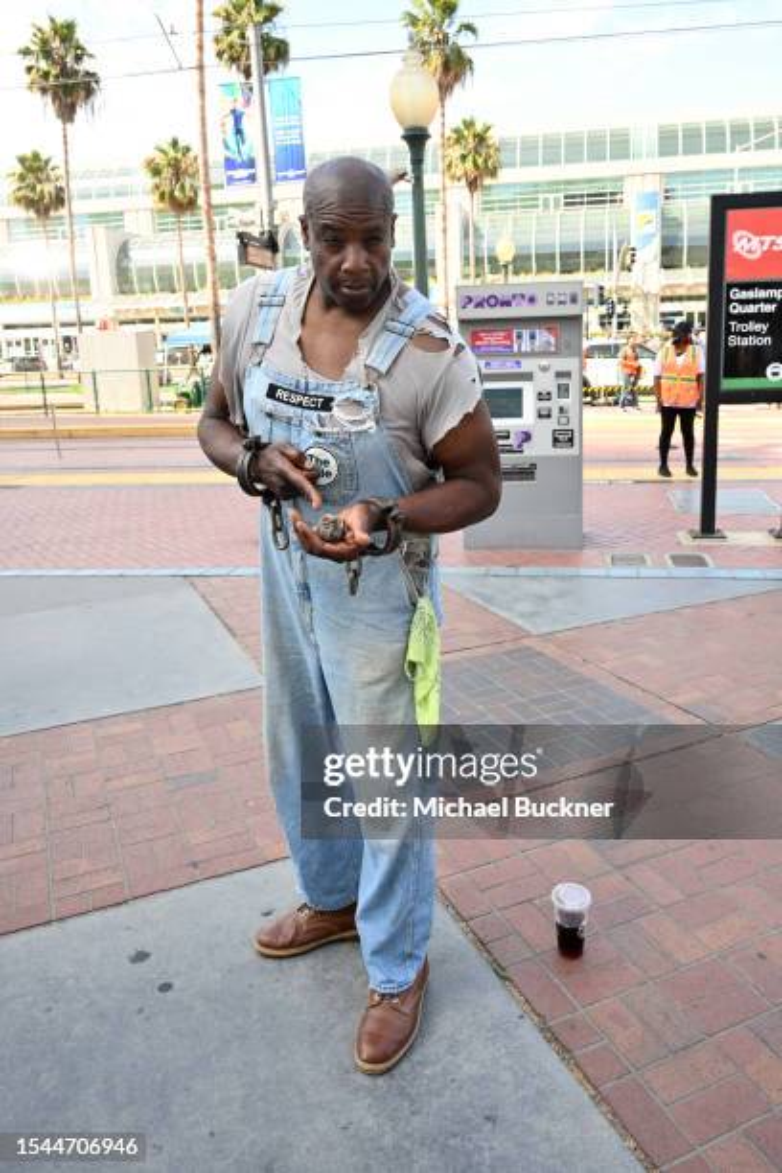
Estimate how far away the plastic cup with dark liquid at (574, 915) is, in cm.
254.3
